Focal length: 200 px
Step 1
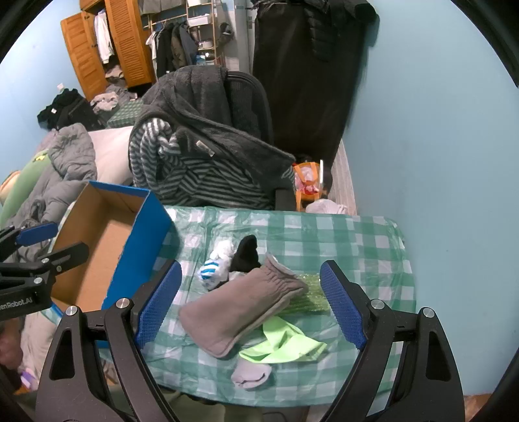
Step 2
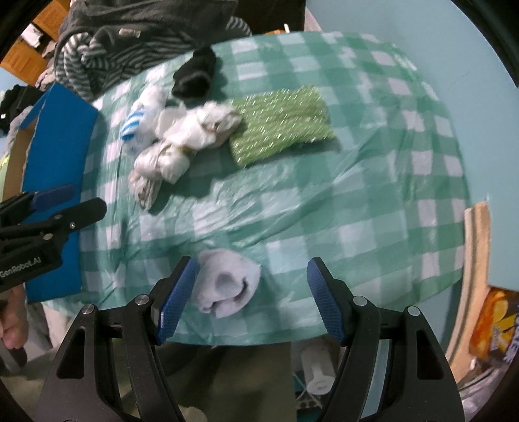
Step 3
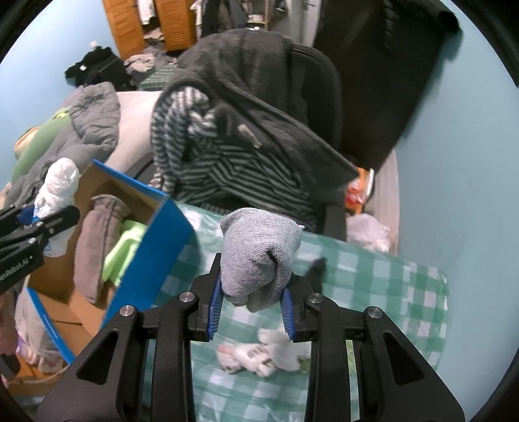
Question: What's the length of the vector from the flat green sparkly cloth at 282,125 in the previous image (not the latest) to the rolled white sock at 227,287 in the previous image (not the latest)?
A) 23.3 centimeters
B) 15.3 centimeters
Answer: B)

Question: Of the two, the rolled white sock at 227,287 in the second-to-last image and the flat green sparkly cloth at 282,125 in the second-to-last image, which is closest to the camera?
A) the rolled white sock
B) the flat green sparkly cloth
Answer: A)

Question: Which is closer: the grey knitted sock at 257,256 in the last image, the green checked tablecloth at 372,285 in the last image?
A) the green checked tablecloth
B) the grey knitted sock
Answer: B)

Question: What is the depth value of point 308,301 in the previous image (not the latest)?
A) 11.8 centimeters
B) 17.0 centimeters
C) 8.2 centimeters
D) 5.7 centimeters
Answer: B)

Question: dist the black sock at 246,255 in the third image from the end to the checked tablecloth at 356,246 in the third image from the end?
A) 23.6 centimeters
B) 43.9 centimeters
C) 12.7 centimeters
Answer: A)

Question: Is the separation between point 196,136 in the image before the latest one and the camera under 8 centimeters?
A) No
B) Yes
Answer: A)

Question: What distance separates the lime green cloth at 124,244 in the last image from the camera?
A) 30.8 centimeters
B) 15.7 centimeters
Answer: A)

